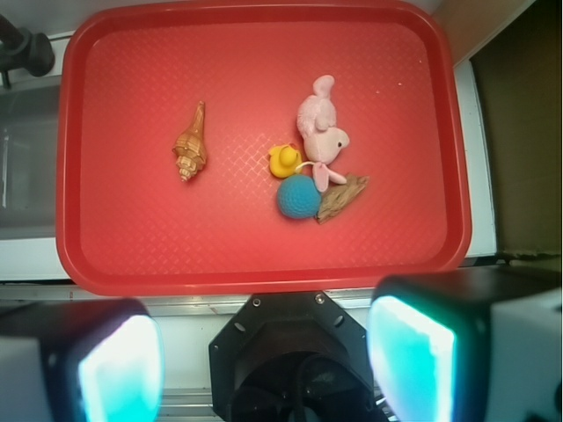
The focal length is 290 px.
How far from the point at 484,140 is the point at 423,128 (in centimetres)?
8.1

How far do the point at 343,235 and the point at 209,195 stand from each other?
0.14 metres

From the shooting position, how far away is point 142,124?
0.30m

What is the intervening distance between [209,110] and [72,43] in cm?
16.7

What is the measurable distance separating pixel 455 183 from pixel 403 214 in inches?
2.45

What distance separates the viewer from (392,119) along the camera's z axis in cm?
30.5

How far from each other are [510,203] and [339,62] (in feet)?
0.80

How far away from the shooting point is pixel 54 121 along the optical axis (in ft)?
1.00

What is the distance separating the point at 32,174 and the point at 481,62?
1.713 feet

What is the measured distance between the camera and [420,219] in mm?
298

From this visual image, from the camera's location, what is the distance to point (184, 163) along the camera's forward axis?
0.28m

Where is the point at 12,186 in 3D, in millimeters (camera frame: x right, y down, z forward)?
(-287, -32, 303)

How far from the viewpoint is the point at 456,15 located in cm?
28.0

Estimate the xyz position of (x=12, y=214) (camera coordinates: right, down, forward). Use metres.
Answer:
(-0.284, -0.001, 0.302)

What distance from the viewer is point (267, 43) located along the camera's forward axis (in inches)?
12.12

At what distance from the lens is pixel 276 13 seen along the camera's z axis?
302 mm

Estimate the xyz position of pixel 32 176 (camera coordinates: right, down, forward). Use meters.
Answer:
(-0.261, -0.043, 0.303)

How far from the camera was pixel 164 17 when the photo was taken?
11.74 inches
